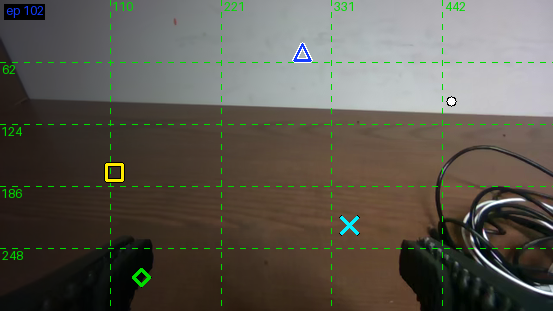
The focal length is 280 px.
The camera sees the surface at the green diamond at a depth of 9.4 cm.
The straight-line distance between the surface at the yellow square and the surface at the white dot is 65.8 cm.
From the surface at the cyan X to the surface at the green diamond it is 26.8 cm.
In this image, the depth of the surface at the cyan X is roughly 32.5 cm.
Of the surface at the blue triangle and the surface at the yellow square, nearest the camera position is the surface at the yellow square.
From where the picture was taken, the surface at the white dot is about 60.2 cm away.
